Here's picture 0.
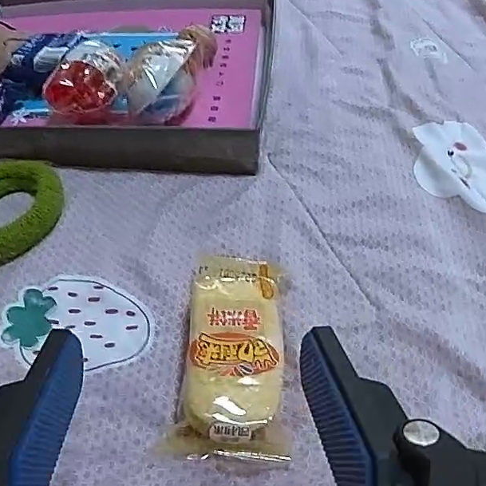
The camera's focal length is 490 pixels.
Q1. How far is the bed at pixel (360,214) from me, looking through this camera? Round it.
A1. Roughly 27 cm

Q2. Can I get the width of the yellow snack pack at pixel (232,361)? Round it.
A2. Roughly 4 cm

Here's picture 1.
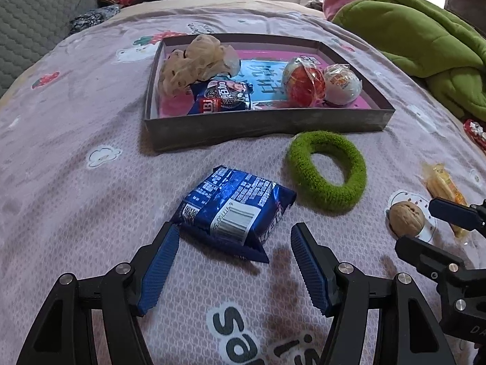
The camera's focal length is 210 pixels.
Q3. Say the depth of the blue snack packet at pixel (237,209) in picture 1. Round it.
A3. Roughly 13 cm

